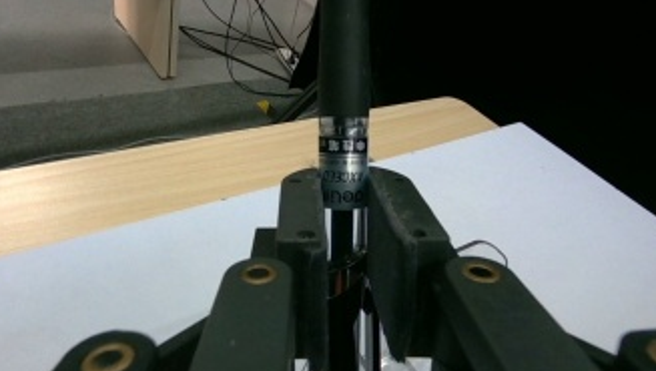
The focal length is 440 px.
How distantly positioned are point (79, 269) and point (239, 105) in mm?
1502

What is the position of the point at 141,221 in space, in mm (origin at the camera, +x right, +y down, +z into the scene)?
(-122, 23, 278)

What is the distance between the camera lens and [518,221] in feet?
1.285

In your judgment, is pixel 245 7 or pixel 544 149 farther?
pixel 245 7

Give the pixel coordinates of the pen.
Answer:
[344,55]

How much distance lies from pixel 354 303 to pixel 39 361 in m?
0.188

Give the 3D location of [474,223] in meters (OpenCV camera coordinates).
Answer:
(0.123, 0.032, 0.373)

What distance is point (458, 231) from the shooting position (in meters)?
0.358

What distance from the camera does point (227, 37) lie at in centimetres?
206.9

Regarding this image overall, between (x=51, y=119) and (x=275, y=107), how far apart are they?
788 mm

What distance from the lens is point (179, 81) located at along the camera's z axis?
1702mm

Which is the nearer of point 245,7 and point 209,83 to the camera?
point 209,83

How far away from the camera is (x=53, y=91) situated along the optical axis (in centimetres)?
144.6

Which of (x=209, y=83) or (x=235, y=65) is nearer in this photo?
(x=209, y=83)

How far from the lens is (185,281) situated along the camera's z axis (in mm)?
255

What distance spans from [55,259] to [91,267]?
0.069 ft

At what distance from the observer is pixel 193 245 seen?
276mm

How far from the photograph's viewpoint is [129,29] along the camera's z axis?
6.008ft
